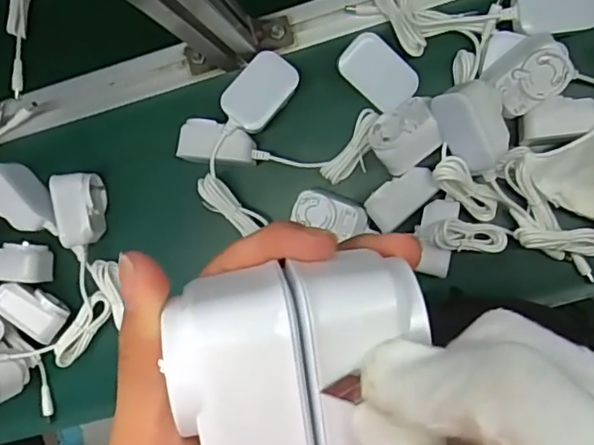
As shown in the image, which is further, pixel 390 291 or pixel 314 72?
pixel 314 72

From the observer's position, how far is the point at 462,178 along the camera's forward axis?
48.2cm

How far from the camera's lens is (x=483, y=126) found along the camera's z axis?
1.490 ft

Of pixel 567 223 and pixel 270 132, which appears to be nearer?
pixel 567 223

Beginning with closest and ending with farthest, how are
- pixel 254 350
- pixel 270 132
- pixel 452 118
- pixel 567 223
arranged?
1. pixel 254 350
2. pixel 452 118
3. pixel 567 223
4. pixel 270 132

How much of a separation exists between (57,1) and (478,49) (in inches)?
16.36

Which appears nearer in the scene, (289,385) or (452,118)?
(289,385)

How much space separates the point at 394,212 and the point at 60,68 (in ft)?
1.208

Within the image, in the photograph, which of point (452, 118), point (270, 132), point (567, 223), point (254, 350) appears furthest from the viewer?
point (270, 132)

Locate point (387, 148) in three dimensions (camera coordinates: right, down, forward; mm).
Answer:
(79, -64, 503)

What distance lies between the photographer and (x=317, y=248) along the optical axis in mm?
174

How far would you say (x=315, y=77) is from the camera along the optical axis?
55.4cm

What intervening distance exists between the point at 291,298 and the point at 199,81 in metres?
0.452

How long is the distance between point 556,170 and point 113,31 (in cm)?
44.5

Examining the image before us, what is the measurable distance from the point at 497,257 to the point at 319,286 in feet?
1.302

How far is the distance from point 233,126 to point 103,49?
17.9 centimetres

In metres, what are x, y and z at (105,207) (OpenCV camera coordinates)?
(-0.187, -0.015, 0.584)

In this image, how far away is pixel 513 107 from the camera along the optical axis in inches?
18.68

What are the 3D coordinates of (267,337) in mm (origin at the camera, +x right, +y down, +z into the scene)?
(-8, 30, 153)

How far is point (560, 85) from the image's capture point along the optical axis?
1.509 ft

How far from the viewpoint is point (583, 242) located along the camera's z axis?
0.503m

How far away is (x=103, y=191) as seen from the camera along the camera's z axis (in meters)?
0.585

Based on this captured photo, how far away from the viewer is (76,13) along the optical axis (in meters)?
0.601
